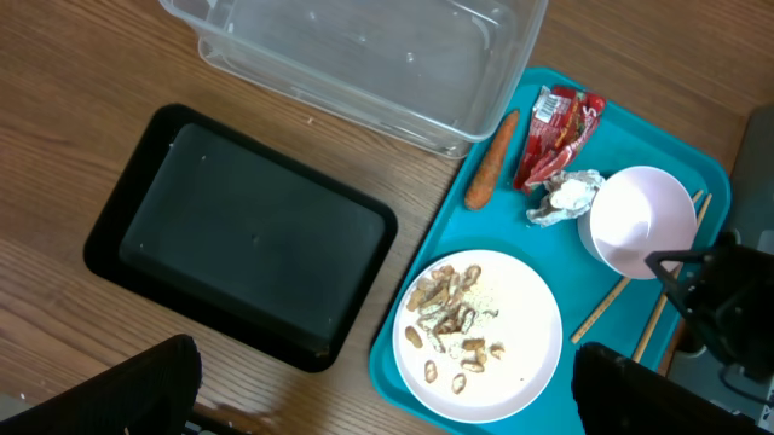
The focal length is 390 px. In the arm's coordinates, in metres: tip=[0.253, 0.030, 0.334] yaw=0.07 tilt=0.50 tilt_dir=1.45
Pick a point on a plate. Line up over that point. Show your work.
Plate: at (503, 388)
Where the gripper would land: (355, 260)
Gap right in the image ≈ 0.166 m
Gap up in the image ≈ -0.142 m
Image right, in the arm's axes = (cos(yaw), sin(yaw)) = (cos(0.07), sin(0.07)) = (0.998, 0.070)
Image up, in the arm's axes = (-sin(yaw), cos(yaw)) = (-0.070, 0.998)
Move = gap right × image right + gap up × image up = 0.166 × (0.998, 0.070) + (-0.142) × (-0.070, 0.998) = (0.176, -0.130) m
Goal = tip + move = (0.253, 0.030) + (0.176, -0.130) = (0.429, -0.100) m
Length of the move = √(0.176² + (-0.130)²) = 0.219 m
Already lined up (within 0.02 m)? 0.219 ≥ 0.02, so no
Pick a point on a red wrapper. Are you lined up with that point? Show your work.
Red wrapper: at (569, 108)
Where the gripper would land: (355, 260)
Gap right in the image ≈ 0.236 m
Gap up in the image ≈ 0.172 m
Image right, in the arm's axes = (cos(yaw), sin(yaw)) = (cos(0.07), sin(0.07)) = (0.998, 0.070)
Image up, in the arm's axes = (-sin(yaw), cos(yaw)) = (-0.070, 0.998)
Move = gap right × image right + gap up × image up = 0.236 × (0.998, 0.070) + 0.172 × (-0.070, 0.998) = (0.223, 0.188) m
Goal = tip + move = (0.253, 0.030) + (0.223, 0.188) = (0.476, 0.218) m
Length of the move = √(0.223² + 0.188²) = 0.292 m
Lined up (within 0.02 m)? 0.292 ≥ 0.02, so no
